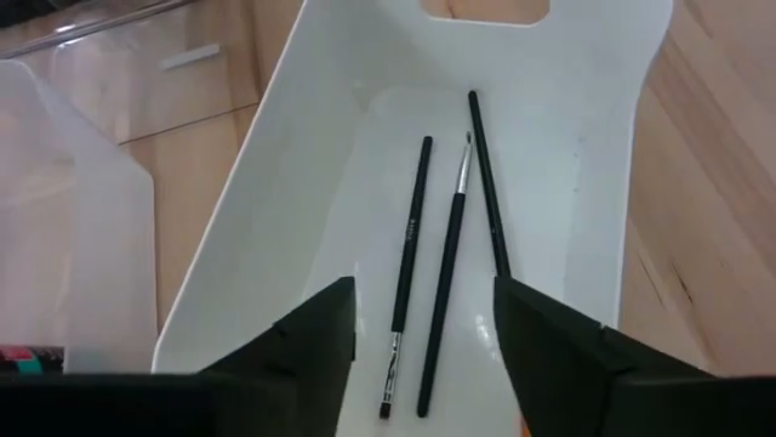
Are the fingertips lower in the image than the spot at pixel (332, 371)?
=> No
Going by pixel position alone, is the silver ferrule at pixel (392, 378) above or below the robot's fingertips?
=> Below
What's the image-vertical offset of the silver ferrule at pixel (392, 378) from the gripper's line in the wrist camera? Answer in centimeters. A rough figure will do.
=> 8cm down
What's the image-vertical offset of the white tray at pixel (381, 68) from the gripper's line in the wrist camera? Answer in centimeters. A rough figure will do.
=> 6cm up
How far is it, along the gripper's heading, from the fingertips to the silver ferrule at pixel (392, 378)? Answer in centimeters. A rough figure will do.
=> Approximately 5cm
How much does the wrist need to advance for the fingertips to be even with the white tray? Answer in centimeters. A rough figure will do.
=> Approximately 14cm
